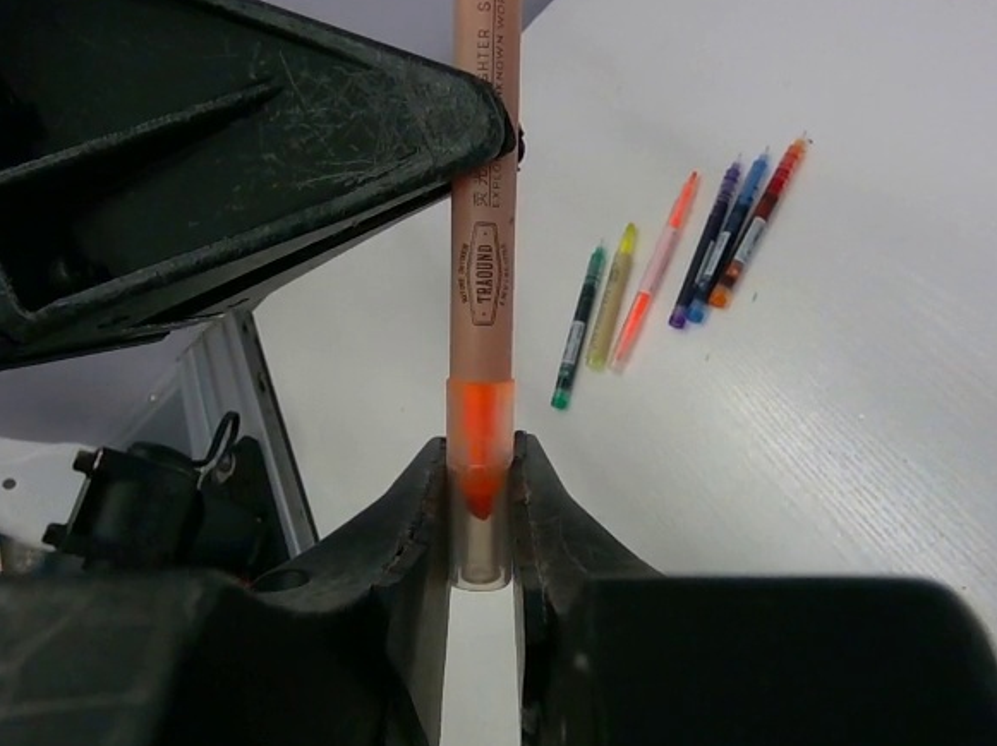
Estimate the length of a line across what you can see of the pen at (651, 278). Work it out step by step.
Real size ≈ 14.3 cm
Opposite edges: (614, 370), (696, 172)
Apparent size = √((696 - 614)² + (370 - 172)²) = 214 px
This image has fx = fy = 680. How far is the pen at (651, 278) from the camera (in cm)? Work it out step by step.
Distance = focal length · real size / apparent size = 680 · 14.3 / 214 = 45.4 cm
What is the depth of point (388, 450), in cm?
49.5
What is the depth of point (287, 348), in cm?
62.6
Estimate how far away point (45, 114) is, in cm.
11.1
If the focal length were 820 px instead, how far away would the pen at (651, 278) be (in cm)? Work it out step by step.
Distance = focal length · real size / apparent size = 820 · 14.3 / 214 = 54.8 cm
